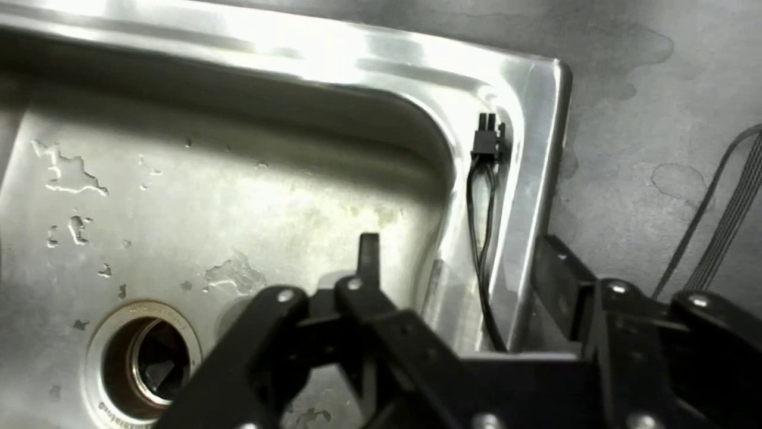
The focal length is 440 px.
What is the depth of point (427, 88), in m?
0.228
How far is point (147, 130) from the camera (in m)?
0.407
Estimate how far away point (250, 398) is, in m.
0.082
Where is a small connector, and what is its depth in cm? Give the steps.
Position in the image: (490, 145)
Edges: (489, 158), (494, 113)
Span in the image = sqrt((494 - 489)^2 + (158 - 113)^2) = 45 px
Actual span ≈ 2.3 cm
Depth = focal length * actual span / span in the image = 440 * 2.3 / 45 = 22.5 cm
